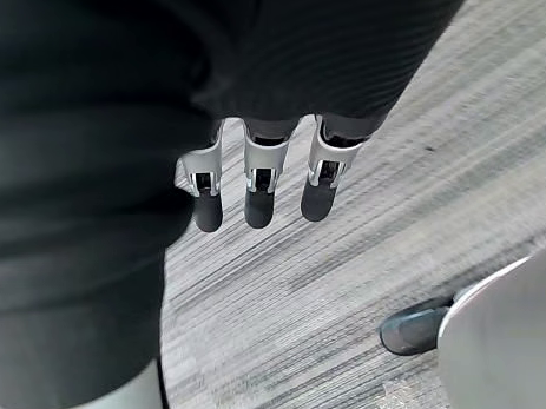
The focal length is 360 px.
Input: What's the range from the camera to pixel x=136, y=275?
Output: 6cm
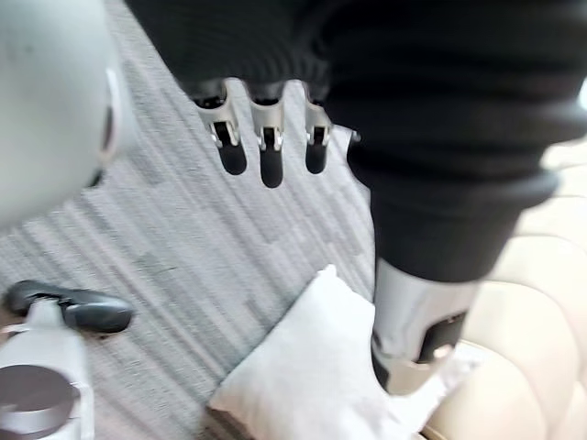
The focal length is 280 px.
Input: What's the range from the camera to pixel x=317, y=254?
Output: 73cm
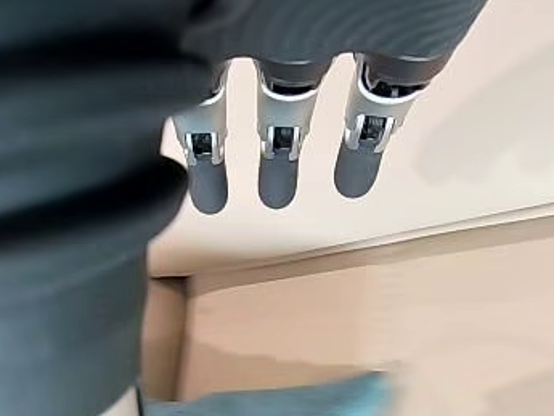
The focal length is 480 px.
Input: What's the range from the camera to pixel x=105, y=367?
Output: 7cm
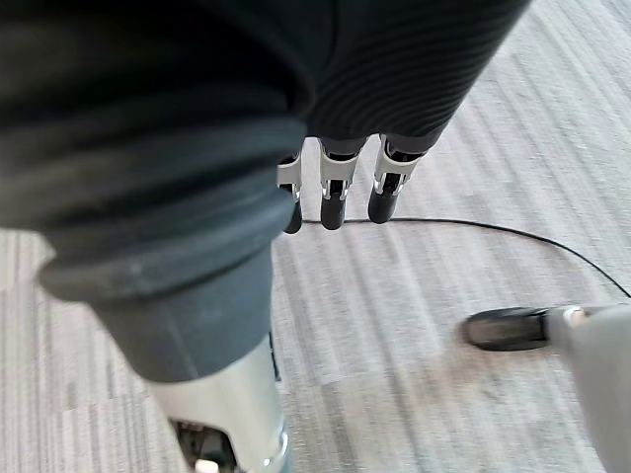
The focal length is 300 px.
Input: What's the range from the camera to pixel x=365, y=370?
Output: 49cm
